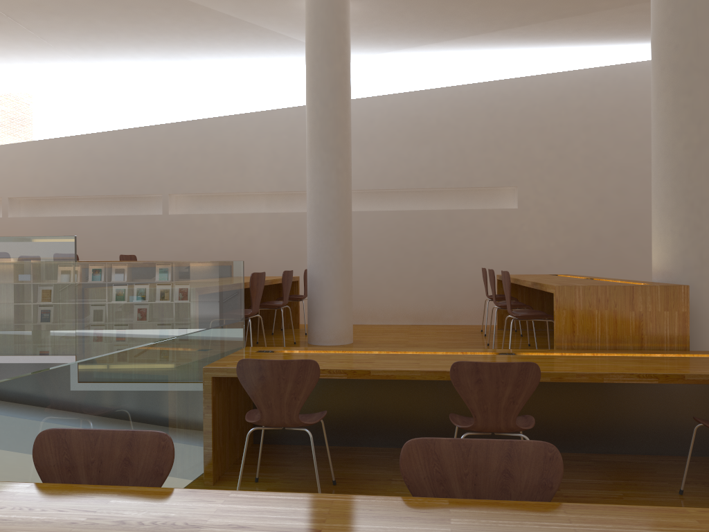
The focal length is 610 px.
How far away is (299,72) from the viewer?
7684 millimetres

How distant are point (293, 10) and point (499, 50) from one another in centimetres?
257

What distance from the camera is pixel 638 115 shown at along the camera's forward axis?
7.09 meters

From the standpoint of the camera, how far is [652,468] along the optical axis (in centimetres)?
333

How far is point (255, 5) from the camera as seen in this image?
6.07 meters

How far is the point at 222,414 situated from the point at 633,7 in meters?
5.40

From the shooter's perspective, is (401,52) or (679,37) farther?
(401,52)

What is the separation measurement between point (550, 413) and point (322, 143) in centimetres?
316

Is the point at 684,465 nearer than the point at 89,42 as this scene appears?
Yes

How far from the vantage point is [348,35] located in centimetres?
572

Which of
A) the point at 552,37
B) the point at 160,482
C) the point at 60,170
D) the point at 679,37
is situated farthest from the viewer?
the point at 60,170

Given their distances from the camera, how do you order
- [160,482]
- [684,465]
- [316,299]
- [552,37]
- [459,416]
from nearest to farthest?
[160,482] < [459,416] < [684,465] < [316,299] < [552,37]

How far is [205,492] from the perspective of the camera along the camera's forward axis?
1.41 m

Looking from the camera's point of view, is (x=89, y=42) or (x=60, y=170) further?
(x=60, y=170)

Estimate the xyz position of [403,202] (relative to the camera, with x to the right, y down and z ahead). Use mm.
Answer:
(607, -788, 7638)

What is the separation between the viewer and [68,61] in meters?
7.58

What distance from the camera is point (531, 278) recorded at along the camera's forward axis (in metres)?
5.34

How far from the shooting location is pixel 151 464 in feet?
5.22

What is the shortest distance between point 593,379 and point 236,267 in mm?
2185

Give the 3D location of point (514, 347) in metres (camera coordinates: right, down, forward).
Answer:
(1.40, 0.72, 5.40)

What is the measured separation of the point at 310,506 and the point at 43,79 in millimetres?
8414

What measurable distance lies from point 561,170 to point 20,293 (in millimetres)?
5763

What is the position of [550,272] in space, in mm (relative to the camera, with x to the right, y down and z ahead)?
(2300, 77, 7220)
